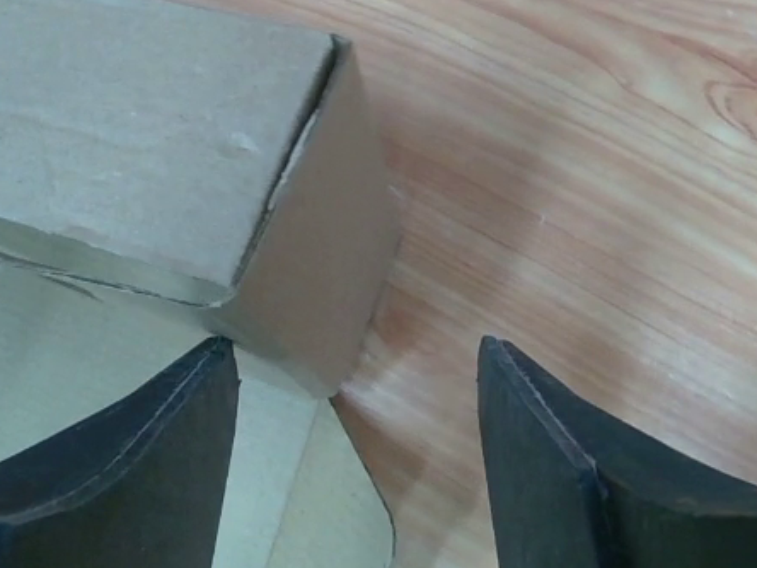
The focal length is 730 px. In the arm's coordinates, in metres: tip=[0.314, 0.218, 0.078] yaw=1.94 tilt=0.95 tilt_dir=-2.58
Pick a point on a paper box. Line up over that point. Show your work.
Paper box: pixel (109, 144)
Where the gripper would land: (395, 344)
Error right in the image ≈ -0.026 m
Error up in the image ≈ 0.039 m
Image right, in the arm's axes = (cos(yaw), sin(yaw)) = (cos(1.94), sin(1.94)) = (-0.361, 0.933)
Image up, in the arm's axes = (-sin(yaw), cos(yaw)) = (-0.933, -0.361)
Move = error right · image right + error up · image up = -0.026 · (-0.361, 0.933) + 0.039 · (-0.933, -0.361) = (-0.027, -0.038) m
Target = tip + move = (0.314, 0.218) + (-0.027, -0.038) = (0.287, 0.180) m
Length of the move = √((-0.027)² + (-0.038)²) = 0.047 m
Lined up already (within 0.02 m)? 0.047 ≥ 0.02, so no
